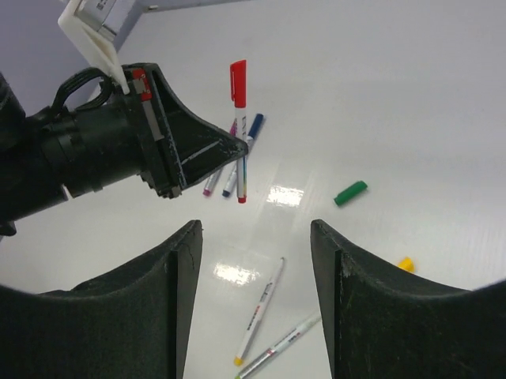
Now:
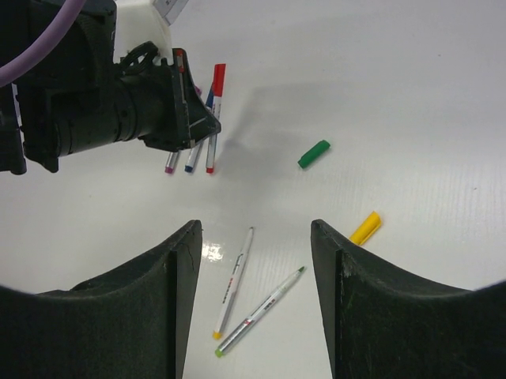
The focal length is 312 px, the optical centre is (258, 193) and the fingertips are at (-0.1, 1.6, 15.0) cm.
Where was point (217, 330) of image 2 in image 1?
[239, 356]
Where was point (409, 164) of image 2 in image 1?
[446, 213]
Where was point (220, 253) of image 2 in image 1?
[249, 279]
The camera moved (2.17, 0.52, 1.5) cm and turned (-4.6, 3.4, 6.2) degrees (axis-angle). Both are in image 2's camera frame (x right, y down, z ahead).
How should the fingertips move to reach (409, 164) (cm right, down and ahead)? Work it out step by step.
Match in image 1: (446, 213)
Lens distortion: small, but there's too little parallax to triangulate reliably
Depth by eye ~ 32.9 cm
Right of the camera ~ 16.2 cm
Down from the camera ~ -3.1 cm
From the fingertips = (right, down, depth) - fingertips = (16.2, -3.1, 32.9) - (-0.1, 1.6, 15.0) = (16.3, -4.7, 17.9) cm
Between the fingers? no
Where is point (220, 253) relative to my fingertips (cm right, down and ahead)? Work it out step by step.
Match in image 1: (249, 279)
Lens distortion: small
With the camera's turn undone = (249, 279) rotated by (4.6, -3.4, -6.2) degrees = (239, 254)
Shift in x = 239 - 220 = 19 px
Pixels from centre = 239 - 258 = -19 px
Depth = (focal length * move right - pixels from centre * move ahead) / shift = (312 * 2.17 - (-19) * 1.5) / 19 = (677.04 - (-28.5)) / 19 = 705.54 / 19 = 37.1 cm
Right of the camera = (x - centre x) * depth / focal length = (220 - 258) * 37.1 / 312 = -4.5 cm
Down from the camera = (y - centre y) * depth / focal length = (253 - 193) * 37.1 / 312 = 7.1 cm
From the fingertips = (right, down, depth) - fingertips = (-4.5, 7.1, 37.1) - (-0.1, 1.6, 15.0) = (-4.4, 5.5, 22.1) cm
Between the fingers? no
